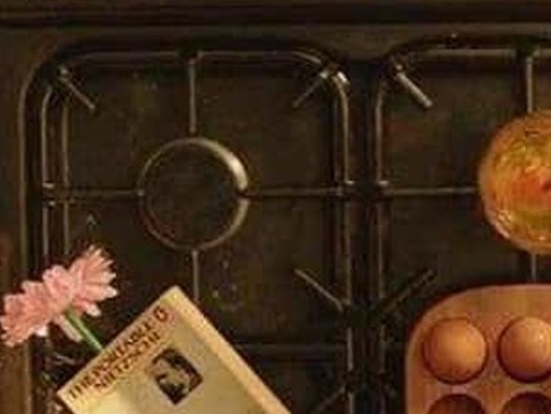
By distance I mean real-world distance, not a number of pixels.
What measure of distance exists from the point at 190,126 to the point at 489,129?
0.23 m

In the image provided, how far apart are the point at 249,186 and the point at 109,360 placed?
17 cm

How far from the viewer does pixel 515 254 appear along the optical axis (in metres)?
1.16

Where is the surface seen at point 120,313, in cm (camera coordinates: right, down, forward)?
(-12, 8, 120)

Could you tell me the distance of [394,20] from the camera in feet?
3.78

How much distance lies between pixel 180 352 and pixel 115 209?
0.12 metres

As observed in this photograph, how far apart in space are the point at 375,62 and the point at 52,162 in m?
0.26

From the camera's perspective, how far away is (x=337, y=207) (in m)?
1.17

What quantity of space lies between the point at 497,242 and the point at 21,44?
401mm

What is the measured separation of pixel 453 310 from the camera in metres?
1.12

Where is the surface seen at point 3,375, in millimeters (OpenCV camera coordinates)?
(-212, 131, 1186)

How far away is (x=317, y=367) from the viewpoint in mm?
1176

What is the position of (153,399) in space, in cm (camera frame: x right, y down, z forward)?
(-10, 15, 118)

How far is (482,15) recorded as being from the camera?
3.78 ft

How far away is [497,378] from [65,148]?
38 centimetres

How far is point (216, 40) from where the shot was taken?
1.17 m

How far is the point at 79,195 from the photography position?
1.18 m

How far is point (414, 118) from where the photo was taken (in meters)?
1.17
